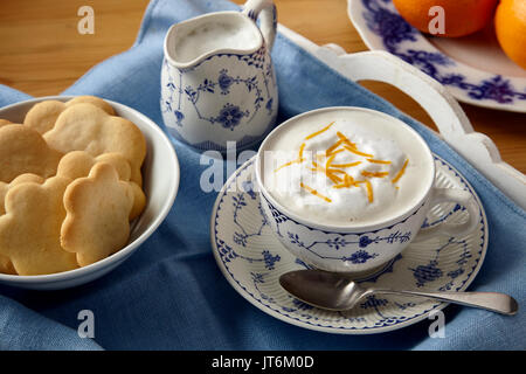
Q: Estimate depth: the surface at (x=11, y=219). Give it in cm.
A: 48.5 centimeters
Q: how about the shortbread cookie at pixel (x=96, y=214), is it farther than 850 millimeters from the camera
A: no
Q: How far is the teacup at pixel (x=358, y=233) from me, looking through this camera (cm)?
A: 47.5 centimeters
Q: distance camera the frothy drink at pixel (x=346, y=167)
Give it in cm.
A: 49.4 centimeters
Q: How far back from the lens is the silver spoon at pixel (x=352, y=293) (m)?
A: 0.503 meters
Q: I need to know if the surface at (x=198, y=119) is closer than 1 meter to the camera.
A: yes
